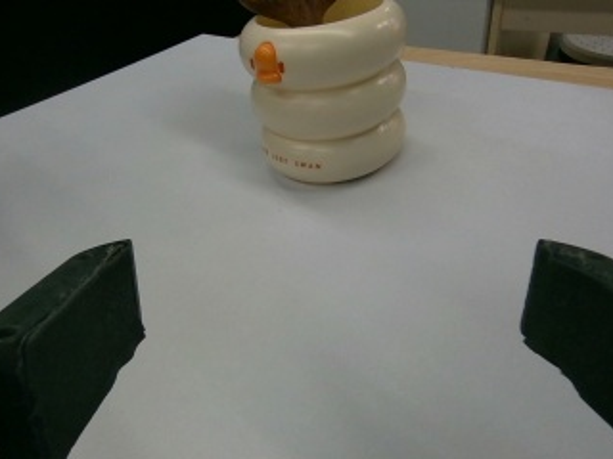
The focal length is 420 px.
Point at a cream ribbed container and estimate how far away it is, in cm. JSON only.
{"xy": [324, 69], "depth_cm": 22.6}
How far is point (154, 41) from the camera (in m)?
0.921
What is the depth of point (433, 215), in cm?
24.1
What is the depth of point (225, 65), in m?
0.507
